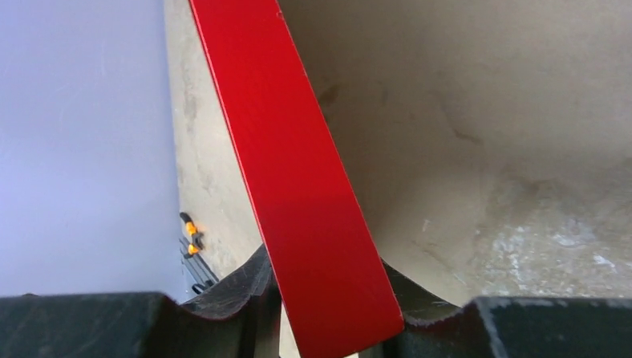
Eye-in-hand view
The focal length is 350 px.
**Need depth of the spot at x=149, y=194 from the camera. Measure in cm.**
78 cm, roughly.

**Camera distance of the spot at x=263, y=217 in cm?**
Its depth is about 7 cm.

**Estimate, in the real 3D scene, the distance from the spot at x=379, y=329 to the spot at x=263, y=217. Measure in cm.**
approx 3 cm

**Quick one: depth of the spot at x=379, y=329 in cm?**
Roughly 7 cm.

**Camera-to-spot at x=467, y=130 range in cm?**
Close to 19 cm.

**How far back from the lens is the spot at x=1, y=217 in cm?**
It's 64 cm away.

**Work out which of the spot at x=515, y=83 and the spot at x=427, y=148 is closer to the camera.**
The spot at x=515, y=83, it seems.

